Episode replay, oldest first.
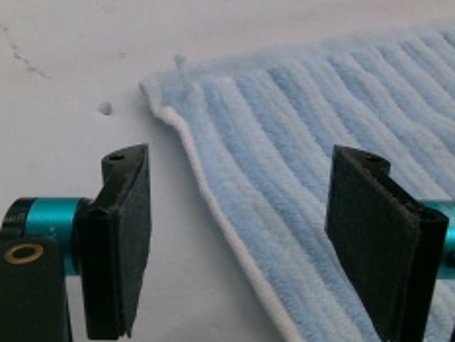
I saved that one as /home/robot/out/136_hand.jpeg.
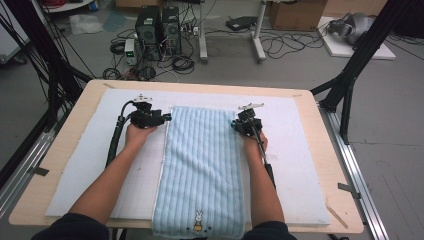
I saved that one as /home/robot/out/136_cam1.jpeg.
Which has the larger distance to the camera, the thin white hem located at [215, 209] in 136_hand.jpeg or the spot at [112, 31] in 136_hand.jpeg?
the spot at [112, 31] in 136_hand.jpeg
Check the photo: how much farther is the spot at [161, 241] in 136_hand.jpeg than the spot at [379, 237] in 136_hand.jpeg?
~5.7 centimetres
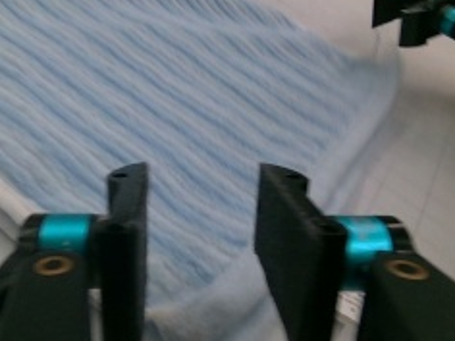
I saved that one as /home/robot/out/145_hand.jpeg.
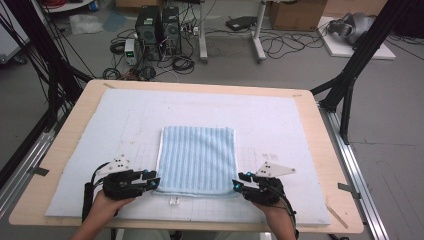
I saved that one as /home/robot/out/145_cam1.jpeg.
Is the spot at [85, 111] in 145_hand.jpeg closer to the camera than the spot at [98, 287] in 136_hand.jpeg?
no
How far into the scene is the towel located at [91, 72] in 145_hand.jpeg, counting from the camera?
~20.6 centimetres
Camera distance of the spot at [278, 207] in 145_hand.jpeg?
~9.4 centimetres
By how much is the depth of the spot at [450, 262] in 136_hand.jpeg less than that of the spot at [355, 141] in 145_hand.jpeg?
18.4 centimetres
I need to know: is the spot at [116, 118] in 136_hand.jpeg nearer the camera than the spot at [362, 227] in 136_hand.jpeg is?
no
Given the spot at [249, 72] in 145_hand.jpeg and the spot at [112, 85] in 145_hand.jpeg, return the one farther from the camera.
the spot at [249, 72] in 145_hand.jpeg
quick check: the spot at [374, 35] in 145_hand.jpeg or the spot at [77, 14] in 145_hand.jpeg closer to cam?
the spot at [77, 14] in 145_hand.jpeg
